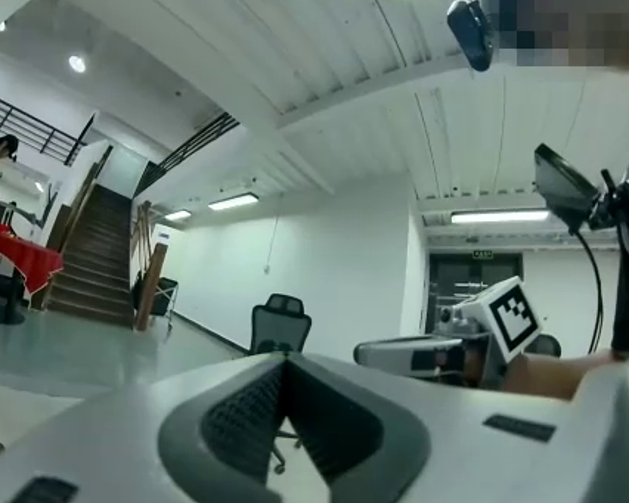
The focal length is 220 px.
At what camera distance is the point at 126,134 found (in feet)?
18.151

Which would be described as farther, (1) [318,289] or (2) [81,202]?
(2) [81,202]

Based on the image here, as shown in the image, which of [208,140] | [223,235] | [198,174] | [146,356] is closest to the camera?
[146,356]

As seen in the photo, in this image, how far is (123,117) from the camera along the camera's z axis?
4323 millimetres

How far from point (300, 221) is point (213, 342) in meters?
2.280

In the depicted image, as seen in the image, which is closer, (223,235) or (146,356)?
(146,356)

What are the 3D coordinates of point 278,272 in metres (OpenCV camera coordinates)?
(-0.503, 0.292, 3.075)

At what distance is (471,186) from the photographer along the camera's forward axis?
2.492 m

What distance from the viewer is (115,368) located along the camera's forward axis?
1280 mm

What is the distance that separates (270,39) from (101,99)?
6.564m

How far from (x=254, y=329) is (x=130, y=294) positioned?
255.9cm

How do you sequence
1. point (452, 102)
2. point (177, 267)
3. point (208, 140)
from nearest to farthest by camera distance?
point (452, 102) → point (208, 140) → point (177, 267)

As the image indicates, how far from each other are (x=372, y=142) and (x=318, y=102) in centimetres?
74.9

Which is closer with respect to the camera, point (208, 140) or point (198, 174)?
point (198, 174)

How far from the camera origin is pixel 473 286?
395.1cm

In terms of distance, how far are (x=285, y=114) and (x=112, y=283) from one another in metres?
3.429

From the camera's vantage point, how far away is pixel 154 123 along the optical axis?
197.65 inches

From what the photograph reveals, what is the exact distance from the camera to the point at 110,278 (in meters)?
2.632

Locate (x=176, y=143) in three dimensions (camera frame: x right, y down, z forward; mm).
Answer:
(-4251, -3403, 5748)

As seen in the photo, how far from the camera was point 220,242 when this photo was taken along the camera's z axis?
4.032 m

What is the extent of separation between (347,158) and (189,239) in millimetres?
4148

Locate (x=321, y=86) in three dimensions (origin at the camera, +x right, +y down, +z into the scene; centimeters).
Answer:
(8.5, -137.4, 160.3)

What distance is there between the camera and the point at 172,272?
454.8cm
